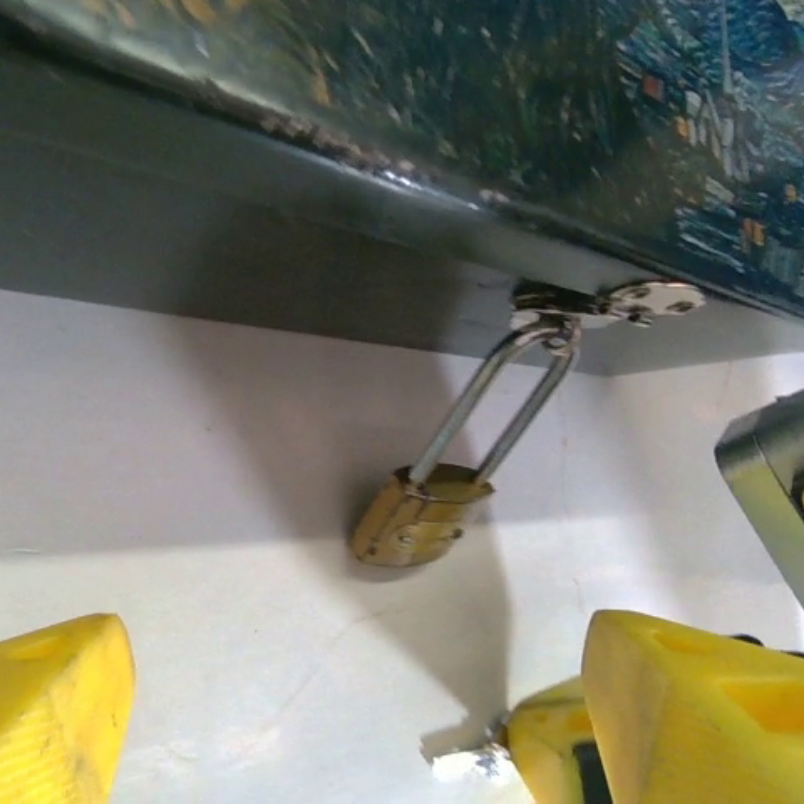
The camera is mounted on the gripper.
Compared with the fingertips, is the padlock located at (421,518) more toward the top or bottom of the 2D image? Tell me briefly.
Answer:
The padlock located at (421,518) is closer to the top edge than the fingertips.
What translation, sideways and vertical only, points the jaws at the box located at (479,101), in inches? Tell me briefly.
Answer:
Just 0.6in right and 2.8in up.
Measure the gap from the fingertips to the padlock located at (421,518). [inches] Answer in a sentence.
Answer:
That's about 2.6in.
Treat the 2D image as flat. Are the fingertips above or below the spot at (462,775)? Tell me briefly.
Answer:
In the 2D image, the fingertips are above the spot at (462,775).
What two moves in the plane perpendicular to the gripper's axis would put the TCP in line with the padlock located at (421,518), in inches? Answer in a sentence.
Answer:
Shift 0.6in right and 0.8in down.
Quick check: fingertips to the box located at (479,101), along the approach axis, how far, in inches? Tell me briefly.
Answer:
Around 0.9in to go.
